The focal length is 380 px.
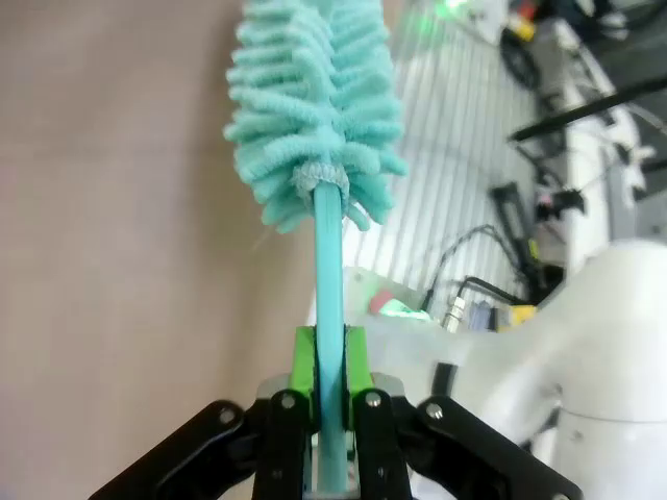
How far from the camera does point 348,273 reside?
1.634 feet

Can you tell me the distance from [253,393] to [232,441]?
7.93 inches

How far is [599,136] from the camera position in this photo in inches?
31.41

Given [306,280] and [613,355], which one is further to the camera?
[306,280]

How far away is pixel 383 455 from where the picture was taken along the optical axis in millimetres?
83

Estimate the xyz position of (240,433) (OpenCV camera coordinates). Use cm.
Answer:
(-2.6, 4.9, 9.4)

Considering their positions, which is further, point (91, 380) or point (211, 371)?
point (211, 371)

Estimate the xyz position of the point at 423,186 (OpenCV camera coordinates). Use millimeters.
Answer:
(142, -111, 591)

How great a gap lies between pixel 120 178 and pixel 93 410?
0.173m

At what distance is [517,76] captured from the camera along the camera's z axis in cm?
79.6

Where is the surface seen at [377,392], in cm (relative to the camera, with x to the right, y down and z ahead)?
(1.3, 4.1, 10.8)

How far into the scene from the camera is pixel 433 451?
0.309 ft

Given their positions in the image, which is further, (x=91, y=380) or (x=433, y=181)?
(x=433, y=181)

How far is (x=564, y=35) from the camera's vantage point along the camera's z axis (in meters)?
0.820

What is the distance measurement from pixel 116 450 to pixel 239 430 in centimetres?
21.0

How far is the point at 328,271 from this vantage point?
13.1cm

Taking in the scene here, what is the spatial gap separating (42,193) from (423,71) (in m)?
0.632

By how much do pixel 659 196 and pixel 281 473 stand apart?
44.35 inches

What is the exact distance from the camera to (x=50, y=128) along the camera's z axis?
22.1 cm

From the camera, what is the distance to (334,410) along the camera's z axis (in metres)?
0.125

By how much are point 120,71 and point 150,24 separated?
58 mm

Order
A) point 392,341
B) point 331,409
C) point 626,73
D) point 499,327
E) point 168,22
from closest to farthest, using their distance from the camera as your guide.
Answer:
point 331,409
point 168,22
point 392,341
point 499,327
point 626,73

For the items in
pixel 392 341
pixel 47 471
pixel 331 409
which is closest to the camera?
pixel 331 409
